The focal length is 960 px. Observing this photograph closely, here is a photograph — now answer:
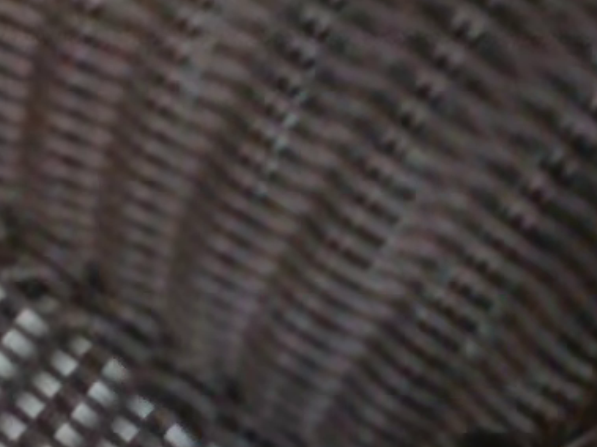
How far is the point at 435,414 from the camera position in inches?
8.16

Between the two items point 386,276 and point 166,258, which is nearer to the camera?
point 386,276

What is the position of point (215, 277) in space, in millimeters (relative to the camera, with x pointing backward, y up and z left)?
(-224, -13, 20)

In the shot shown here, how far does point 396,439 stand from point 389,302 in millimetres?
35

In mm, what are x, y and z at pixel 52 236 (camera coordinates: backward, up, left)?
(-242, -3, 62)

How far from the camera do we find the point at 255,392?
232 millimetres

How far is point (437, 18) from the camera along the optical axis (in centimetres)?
17.3

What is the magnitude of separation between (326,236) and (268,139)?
0.024 metres

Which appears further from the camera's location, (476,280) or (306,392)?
(306,392)

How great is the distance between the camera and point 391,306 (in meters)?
0.203

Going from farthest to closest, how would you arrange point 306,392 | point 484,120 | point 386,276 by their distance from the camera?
point 306,392, point 386,276, point 484,120

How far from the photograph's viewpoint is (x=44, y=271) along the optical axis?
23.8 cm

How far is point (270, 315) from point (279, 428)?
1.22 inches

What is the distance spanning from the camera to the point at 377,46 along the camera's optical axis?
0.182 meters

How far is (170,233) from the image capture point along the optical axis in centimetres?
22.5

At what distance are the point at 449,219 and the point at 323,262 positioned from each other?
0.033 m

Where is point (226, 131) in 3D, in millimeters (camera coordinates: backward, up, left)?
(-205, 20, 15)

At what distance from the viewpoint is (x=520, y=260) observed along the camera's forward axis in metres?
0.183

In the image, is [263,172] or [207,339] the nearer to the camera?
[263,172]

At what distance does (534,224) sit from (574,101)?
0.025 m

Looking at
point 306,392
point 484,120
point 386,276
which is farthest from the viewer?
point 306,392

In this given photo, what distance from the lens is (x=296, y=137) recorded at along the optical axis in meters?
0.198

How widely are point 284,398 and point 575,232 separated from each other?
86 mm
